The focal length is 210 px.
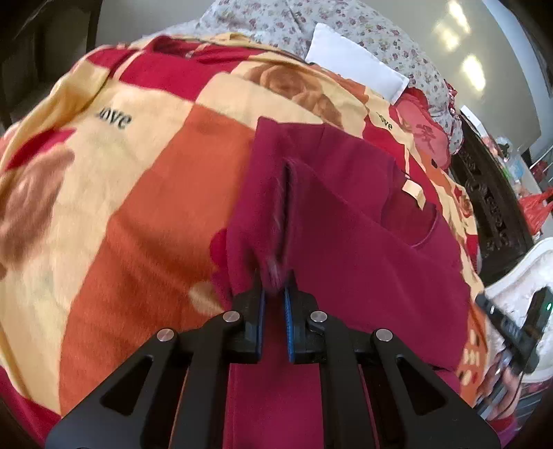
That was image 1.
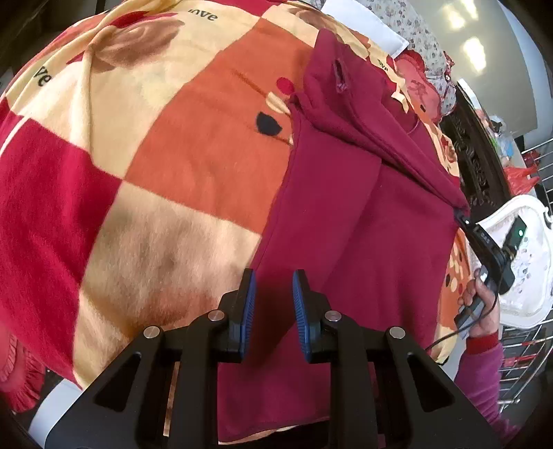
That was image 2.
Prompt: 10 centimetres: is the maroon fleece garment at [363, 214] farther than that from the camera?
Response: Yes

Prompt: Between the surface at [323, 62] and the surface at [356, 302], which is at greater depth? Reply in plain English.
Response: Between the surface at [323, 62] and the surface at [356, 302], the object deeper in the scene is the surface at [323, 62].

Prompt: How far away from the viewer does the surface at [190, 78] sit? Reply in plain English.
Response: The z-distance from the camera to the surface at [190, 78] is 15.7 centimetres.

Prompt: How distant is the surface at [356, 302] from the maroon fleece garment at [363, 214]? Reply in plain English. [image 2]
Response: The distance from the maroon fleece garment at [363, 214] to the surface at [356, 302] is 9.2 centimetres.

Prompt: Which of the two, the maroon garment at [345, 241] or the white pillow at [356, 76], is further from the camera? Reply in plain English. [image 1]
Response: Between the white pillow at [356, 76] and the maroon garment at [345, 241], the one that lies farther from the camera is the white pillow.

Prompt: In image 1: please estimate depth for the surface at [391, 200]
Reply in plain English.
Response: The camera is separated from the surface at [391, 200] by 22.3 centimetres.

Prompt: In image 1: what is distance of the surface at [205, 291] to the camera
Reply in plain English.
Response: The camera is separated from the surface at [205, 291] by 14.0 centimetres.

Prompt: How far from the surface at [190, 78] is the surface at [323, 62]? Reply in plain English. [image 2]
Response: The surface at [323, 62] and the surface at [190, 78] sit about 19.2 centimetres from each other.

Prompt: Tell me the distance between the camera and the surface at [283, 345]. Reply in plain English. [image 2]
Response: The camera is separated from the surface at [283, 345] by 14.9 centimetres.

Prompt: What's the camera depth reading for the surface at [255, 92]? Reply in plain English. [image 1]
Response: The surface at [255, 92] is at a depth of 19.8 centimetres.

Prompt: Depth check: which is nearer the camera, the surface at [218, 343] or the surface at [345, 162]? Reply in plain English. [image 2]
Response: Of the surface at [218, 343] and the surface at [345, 162], nearest the camera position is the surface at [218, 343].

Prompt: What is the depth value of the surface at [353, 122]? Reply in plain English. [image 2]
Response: The surface at [353, 122] is at a depth of 20.9 centimetres.

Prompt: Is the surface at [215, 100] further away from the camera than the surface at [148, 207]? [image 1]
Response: Yes

